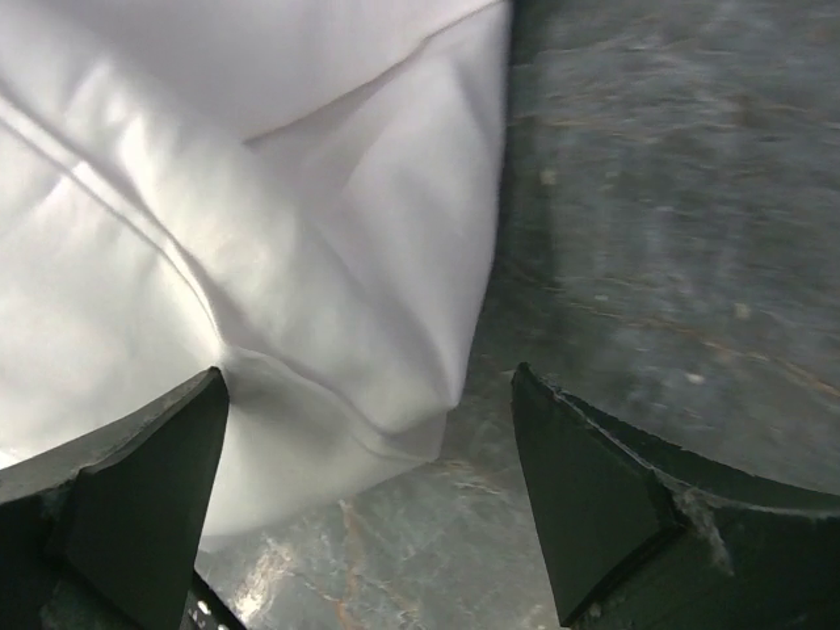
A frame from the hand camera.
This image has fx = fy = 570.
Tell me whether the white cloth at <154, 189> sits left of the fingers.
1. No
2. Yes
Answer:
2.
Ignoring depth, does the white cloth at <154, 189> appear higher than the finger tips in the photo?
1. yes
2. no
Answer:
1.
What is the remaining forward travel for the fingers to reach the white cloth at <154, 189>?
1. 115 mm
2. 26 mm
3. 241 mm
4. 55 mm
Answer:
2.
